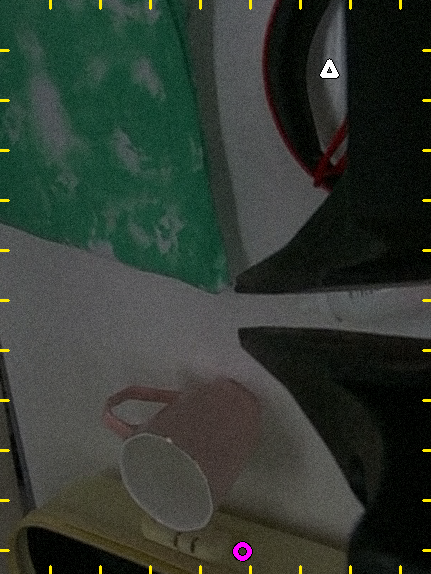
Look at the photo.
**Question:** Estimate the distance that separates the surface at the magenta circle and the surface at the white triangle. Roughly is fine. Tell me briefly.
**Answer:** Approximately 36 centimeters.

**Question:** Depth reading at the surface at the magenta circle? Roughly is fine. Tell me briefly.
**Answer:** 45 centimeters from the camera.

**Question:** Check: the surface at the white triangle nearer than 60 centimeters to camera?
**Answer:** yes

